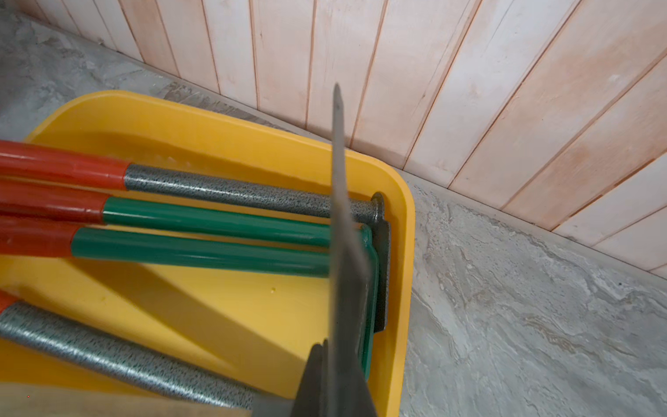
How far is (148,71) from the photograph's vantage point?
16.65 inches

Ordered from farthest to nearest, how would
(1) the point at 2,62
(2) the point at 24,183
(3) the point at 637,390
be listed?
(1) the point at 2,62, (3) the point at 637,390, (2) the point at 24,183

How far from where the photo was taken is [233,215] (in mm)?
260

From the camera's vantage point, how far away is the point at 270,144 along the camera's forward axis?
300 mm

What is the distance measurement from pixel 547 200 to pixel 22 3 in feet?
2.794

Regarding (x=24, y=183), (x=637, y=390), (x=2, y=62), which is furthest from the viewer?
(x=2, y=62)

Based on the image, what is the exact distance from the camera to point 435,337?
0.286 metres

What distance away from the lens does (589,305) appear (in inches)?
12.38

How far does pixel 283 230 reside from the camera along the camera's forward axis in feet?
0.876

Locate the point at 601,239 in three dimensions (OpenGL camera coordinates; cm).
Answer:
(31.7, -3.3, -35.0)

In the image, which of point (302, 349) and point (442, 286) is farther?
point (442, 286)

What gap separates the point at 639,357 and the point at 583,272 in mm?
81

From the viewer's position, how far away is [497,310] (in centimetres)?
30.2

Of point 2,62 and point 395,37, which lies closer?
point 395,37

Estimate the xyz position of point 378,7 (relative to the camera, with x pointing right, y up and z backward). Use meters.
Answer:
(0.043, 0.179, -0.272)

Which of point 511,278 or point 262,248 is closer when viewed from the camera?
point 262,248

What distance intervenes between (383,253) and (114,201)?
221 mm

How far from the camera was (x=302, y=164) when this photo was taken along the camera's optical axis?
306 mm

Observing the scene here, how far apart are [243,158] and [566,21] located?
0.309 meters

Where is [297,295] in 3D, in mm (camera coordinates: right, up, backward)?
(-36, -78, -290)

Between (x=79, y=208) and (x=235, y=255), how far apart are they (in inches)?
4.78

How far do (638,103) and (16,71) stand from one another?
719mm

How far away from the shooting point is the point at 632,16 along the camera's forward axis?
206 mm
